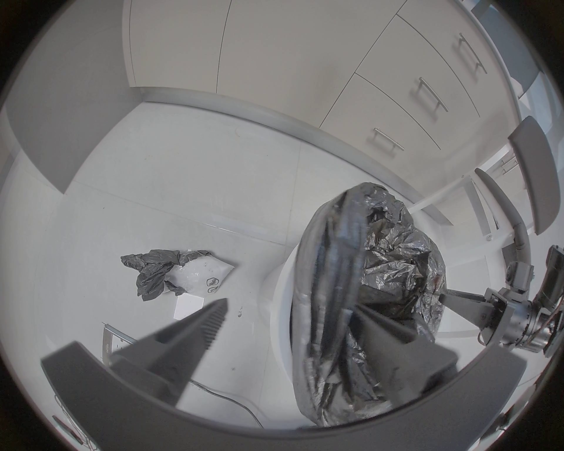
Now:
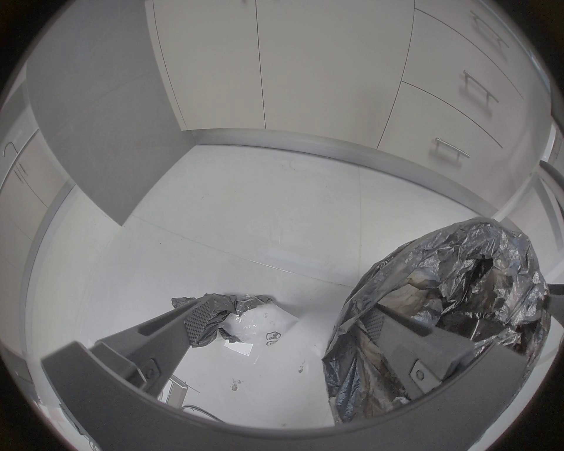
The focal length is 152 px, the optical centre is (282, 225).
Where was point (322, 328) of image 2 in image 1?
[256, 277]
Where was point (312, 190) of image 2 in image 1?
[253, 158]
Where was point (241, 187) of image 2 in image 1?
[185, 149]
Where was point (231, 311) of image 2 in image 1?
[175, 263]
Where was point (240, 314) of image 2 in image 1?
[183, 265]
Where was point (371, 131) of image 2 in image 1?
[316, 111]
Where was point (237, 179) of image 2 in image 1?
[181, 142]
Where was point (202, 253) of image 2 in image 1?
[145, 214]
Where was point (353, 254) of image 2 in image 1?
[284, 217]
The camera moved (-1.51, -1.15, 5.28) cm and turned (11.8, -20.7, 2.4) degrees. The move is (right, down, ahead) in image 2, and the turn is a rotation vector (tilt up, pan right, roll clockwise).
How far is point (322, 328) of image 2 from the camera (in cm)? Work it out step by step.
Same point in image 1: (256, 277)
Lens distortion: too large to triangulate
Depth by eye: about 25.9 cm
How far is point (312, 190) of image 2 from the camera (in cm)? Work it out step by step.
Same point in image 1: (253, 158)
Lens distortion: small
Corrected for the turn = (253, 158) rotated by (-11.8, 20.7, -2.4) degrees = (307, 193)
Disparity in x = 307 - 312 = -5 px, too small to triangulate
Depth by eye: about 45.5 cm
